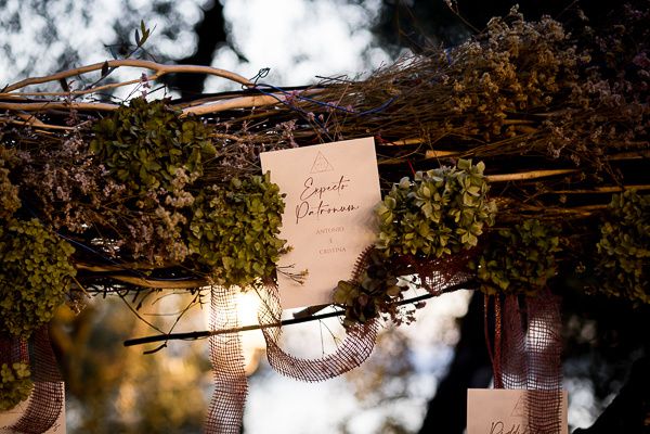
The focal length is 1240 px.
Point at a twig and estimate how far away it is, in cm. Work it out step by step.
Pixel: (271, 324)
Endpoints: (125, 344), (469, 285)
Size in pixels = √((469 − 125)² + (344 − 285)²) = 349 px
Physical size ≈ 43.7 cm
Depth = focal length × physical size ÷ size in pixels = 1240 × 43.7 ÷ 349 = 155.3 cm
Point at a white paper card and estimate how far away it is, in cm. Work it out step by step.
Pixel: (325, 214)
Endpoints: (308, 305), (336, 142)
Size in pixels = √((336 − 308)² + (305 − 142)²) = 165 px
Physical size ≈ 19.1 cm
Depth = focal length × physical size ÷ size in pixels = 1240 × 19.1 ÷ 165 = 143.5 cm
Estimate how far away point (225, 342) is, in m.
1.498
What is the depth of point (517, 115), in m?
1.478
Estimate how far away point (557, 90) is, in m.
1.456
